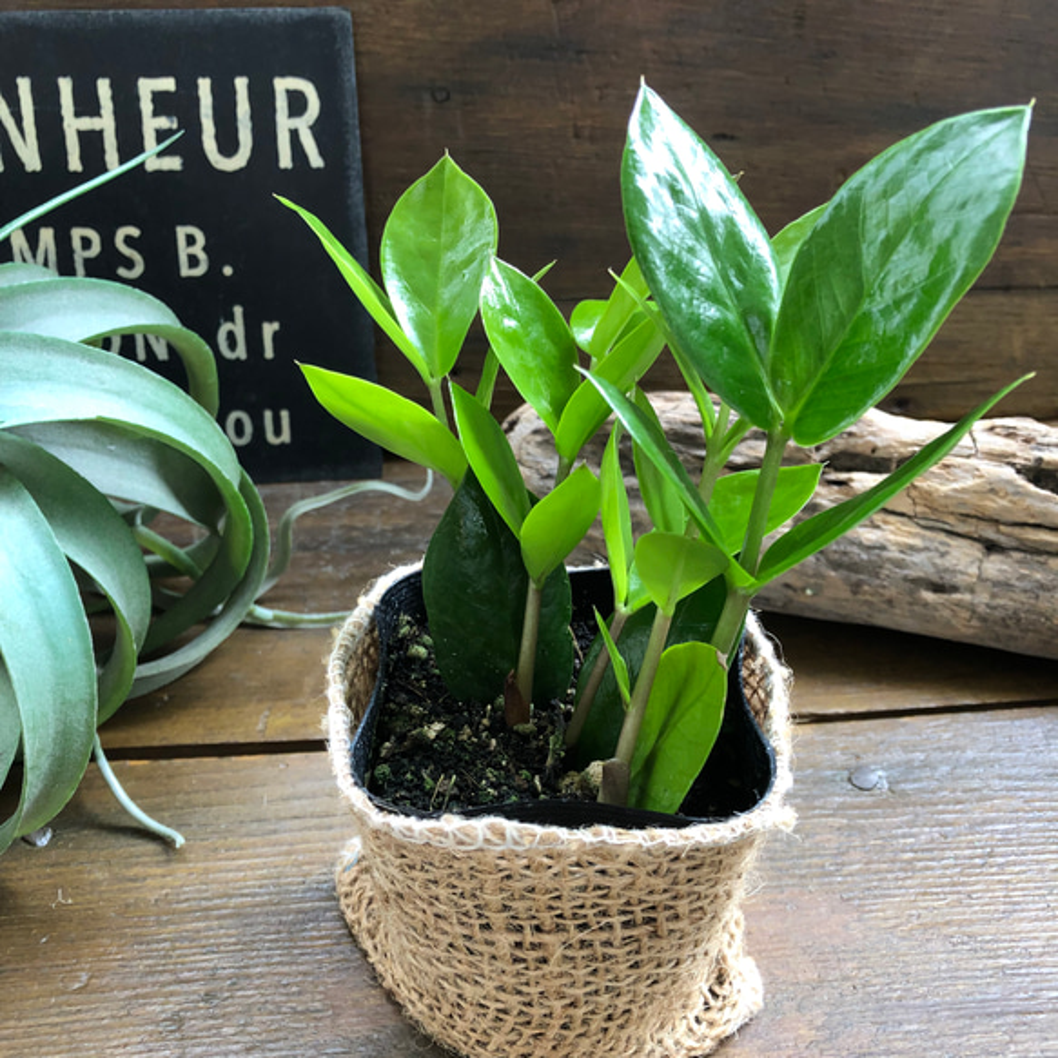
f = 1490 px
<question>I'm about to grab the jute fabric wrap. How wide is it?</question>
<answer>9.6 cm.</answer>
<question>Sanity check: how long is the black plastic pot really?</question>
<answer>9.7 cm.</answer>
